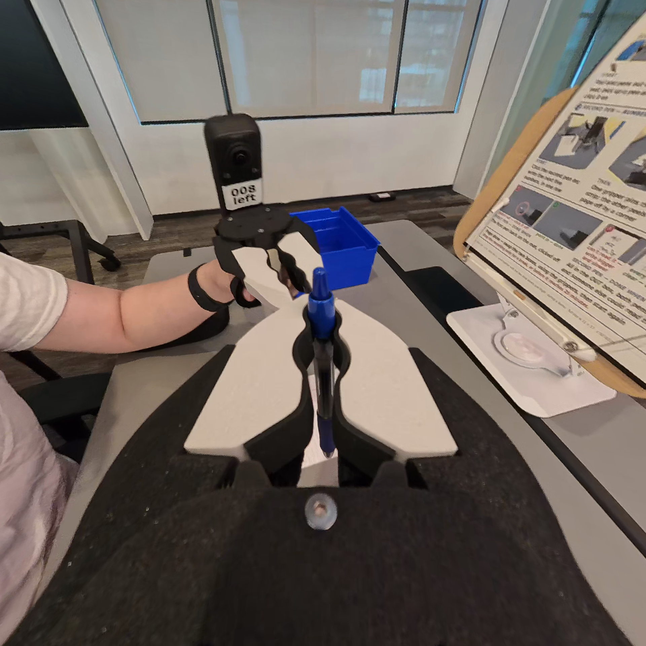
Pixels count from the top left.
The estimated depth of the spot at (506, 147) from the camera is 9 feet.
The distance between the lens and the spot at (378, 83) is 8 feet.
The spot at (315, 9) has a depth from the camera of 7 feet.
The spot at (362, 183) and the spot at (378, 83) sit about 3 feet from each other.
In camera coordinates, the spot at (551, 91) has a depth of 10 feet.
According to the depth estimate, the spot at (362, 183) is 10 feet from the camera.
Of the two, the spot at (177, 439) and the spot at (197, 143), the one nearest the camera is the spot at (177, 439).
